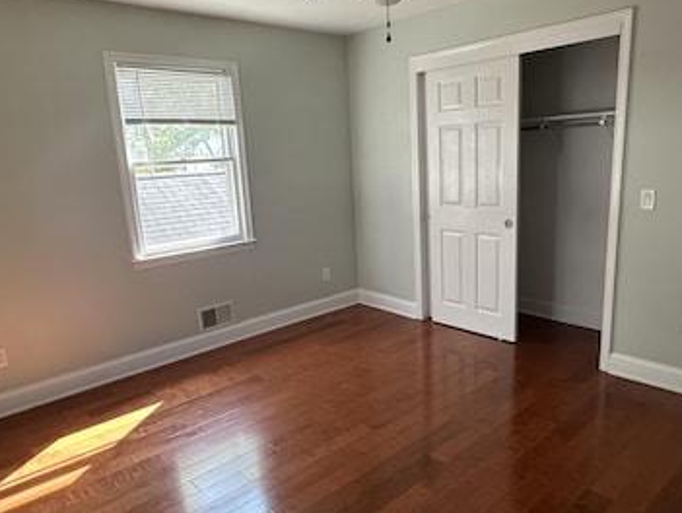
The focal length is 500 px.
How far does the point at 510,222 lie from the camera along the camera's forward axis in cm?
357

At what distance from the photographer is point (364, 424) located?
2.73 m

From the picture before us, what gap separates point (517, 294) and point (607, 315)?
98cm

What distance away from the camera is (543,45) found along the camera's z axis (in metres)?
3.14

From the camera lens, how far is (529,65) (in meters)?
4.05

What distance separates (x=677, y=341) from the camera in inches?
111

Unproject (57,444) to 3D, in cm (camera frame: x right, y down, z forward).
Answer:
(-152, 102, 276)

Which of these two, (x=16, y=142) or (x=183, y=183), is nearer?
(x=16, y=142)

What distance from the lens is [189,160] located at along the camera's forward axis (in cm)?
375

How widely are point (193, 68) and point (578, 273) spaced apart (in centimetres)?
338

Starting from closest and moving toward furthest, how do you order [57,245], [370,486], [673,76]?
[370,486] < [673,76] < [57,245]

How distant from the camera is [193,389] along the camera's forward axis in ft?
10.8

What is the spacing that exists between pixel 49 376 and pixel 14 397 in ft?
0.69

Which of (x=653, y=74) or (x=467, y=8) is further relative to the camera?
(x=467, y=8)

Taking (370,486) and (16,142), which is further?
(16,142)

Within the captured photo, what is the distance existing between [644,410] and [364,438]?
1568 millimetres

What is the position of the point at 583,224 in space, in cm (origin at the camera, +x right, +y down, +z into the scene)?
(196, -25, 392)

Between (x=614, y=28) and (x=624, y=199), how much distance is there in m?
0.98

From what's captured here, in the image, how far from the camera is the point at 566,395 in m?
2.89

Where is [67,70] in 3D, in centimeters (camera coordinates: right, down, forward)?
(-166, -113, 316)

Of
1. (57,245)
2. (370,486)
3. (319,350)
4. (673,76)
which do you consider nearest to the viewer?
(370,486)

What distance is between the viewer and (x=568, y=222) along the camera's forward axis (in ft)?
13.2

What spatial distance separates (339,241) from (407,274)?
0.73 m
